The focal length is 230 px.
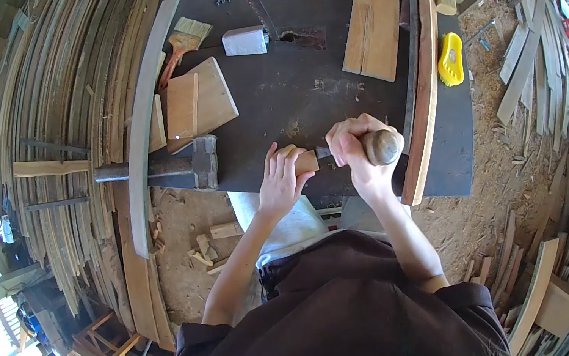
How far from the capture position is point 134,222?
1.410 feet

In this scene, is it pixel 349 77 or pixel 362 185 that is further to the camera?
pixel 349 77

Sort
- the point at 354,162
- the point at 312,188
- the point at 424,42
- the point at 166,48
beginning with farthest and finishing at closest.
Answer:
the point at 312,188, the point at 166,48, the point at 424,42, the point at 354,162

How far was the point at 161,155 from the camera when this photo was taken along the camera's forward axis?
43.4cm

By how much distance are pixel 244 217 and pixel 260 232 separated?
0.253 feet

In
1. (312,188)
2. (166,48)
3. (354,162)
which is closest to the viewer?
(354,162)

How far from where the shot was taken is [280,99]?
17.22 inches

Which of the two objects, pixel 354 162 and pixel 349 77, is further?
pixel 349 77

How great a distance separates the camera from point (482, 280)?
1015mm

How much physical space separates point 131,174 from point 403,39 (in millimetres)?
640

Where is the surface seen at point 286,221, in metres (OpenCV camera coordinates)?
(0.003, 0.091, 0.480)

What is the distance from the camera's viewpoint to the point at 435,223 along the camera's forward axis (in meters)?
1.118

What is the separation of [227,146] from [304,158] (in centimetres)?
16.3

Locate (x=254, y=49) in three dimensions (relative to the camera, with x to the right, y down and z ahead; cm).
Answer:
(-6.5, -26.1, 42.1)

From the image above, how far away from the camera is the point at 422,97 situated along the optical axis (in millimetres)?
354

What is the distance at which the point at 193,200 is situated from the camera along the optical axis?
4.179 feet

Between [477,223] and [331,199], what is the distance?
1.120 metres

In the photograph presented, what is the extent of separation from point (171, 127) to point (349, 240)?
42.6 centimetres

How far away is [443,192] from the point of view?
410mm

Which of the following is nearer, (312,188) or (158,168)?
(158,168)

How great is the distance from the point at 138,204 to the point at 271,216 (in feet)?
0.945

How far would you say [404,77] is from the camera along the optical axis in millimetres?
385

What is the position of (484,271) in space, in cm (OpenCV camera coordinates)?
(130.7, 64.6, 101.8)
